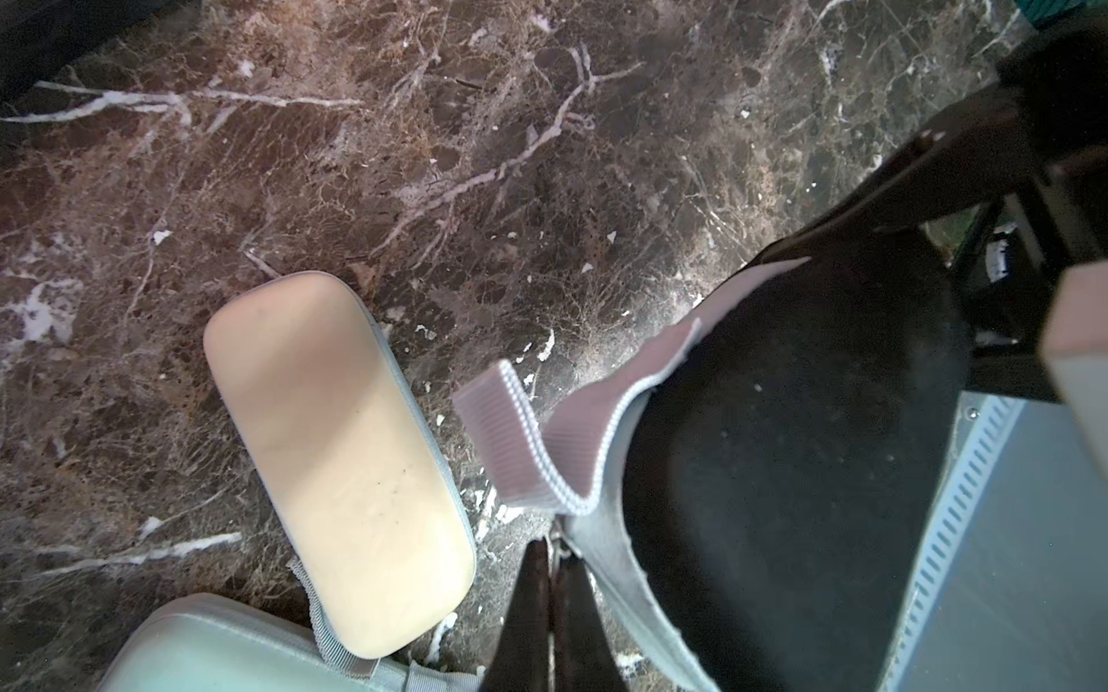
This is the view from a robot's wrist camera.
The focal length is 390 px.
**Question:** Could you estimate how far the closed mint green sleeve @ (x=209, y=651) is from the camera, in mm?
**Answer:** 173 mm

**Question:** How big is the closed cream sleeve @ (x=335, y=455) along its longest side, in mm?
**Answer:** 173 mm

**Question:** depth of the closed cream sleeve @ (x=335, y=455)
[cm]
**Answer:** 18.4 cm

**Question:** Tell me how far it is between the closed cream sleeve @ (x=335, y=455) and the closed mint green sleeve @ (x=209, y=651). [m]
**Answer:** 0.095 m

